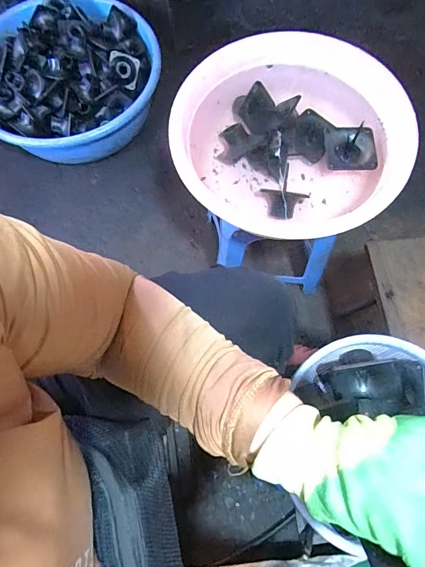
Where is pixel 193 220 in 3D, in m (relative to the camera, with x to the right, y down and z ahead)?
(-0.065, -0.212, 1.231)

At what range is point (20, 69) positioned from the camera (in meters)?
1.13

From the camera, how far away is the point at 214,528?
37.19 inches

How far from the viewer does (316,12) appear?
5.205 ft

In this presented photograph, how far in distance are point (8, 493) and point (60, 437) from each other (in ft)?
0.15

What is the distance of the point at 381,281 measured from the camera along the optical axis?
696 mm

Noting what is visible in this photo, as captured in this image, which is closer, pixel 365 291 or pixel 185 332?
pixel 185 332

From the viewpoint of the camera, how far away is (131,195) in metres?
1.27

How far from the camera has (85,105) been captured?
1150 millimetres

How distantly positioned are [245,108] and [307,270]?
1.551 ft

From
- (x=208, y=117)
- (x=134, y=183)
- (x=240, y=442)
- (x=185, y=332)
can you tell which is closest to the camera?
(x=240, y=442)

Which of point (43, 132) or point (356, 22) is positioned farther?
point (356, 22)

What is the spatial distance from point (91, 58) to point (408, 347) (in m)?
1.21

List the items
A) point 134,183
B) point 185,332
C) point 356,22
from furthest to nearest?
point 356,22 → point 134,183 → point 185,332

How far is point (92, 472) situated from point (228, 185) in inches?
22.45

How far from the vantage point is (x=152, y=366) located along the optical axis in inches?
11.03

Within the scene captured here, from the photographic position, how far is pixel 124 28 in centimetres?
126.0

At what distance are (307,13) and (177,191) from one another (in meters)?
1.09

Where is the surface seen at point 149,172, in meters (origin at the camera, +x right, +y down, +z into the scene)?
(-0.220, -0.387, 1.267)

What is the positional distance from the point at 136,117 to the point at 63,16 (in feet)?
1.42

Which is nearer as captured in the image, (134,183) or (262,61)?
(262,61)

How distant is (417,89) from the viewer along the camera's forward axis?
1475mm

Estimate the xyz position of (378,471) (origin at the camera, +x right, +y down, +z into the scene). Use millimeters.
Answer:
(83, 94, 181)
